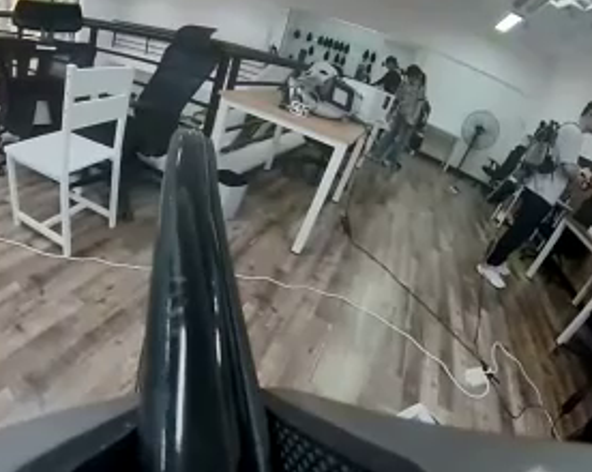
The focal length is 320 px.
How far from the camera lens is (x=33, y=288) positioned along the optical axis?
3.433ft

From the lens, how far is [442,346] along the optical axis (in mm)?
1800

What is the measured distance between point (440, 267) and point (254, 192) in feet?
5.333

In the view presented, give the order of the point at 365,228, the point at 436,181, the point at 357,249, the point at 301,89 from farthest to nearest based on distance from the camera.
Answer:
1. the point at 436,181
2. the point at 365,228
3. the point at 357,249
4. the point at 301,89

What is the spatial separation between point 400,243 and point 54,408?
2.578 m

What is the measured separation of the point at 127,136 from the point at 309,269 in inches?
53.15

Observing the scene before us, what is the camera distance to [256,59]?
2.187 metres

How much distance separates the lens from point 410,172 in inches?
204.82

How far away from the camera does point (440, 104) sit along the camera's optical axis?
597.6 cm

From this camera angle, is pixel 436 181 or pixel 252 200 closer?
pixel 252 200

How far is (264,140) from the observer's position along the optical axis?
10.621ft

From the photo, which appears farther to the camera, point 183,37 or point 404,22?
point 404,22

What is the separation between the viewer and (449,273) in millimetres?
2638

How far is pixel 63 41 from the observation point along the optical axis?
116.1cm

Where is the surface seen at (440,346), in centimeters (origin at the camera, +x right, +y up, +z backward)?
(82.7, -60.7, -178.9)

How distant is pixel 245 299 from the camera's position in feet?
5.003

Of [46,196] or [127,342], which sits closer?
[127,342]

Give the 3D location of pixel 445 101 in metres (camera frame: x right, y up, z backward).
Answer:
(2.897, 2.475, -5.935)

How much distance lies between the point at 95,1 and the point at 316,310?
7179 mm

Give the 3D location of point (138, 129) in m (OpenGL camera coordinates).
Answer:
(-0.893, 0.632, -1.679)

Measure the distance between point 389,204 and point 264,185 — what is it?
4.703 feet

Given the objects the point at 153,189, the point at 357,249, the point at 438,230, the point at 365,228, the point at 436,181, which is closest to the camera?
the point at 153,189

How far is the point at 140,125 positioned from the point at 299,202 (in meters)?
1.421
